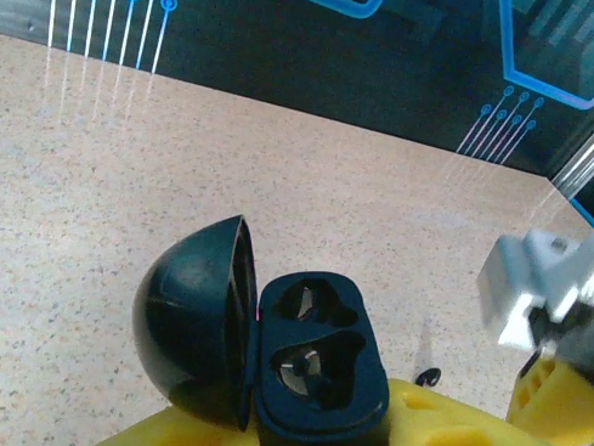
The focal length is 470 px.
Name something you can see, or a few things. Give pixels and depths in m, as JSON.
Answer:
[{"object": "charging case", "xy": [310, 361], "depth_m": 0.079}]

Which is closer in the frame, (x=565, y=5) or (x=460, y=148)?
(x=565, y=5)

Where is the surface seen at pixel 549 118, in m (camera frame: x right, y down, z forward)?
(0.437, -0.181, 0.797)

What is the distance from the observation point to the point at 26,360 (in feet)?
0.901

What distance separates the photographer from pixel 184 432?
0.069 m

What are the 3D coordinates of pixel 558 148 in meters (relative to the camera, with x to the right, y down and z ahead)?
(0.486, -0.138, 0.855)

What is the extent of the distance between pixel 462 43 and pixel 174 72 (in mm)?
396

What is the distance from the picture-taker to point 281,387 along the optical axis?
69 mm

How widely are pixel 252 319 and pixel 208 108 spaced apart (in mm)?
516

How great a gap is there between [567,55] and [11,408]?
2.690 feet

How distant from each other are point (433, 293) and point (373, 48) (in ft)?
1.136

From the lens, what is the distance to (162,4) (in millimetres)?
537

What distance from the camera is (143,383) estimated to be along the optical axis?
0.291 meters

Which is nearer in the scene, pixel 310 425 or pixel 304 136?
pixel 310 425

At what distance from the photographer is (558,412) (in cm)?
20.8

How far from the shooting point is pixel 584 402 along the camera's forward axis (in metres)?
0.198

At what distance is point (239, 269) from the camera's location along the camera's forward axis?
0.274 ft

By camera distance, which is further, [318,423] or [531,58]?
[531,58]
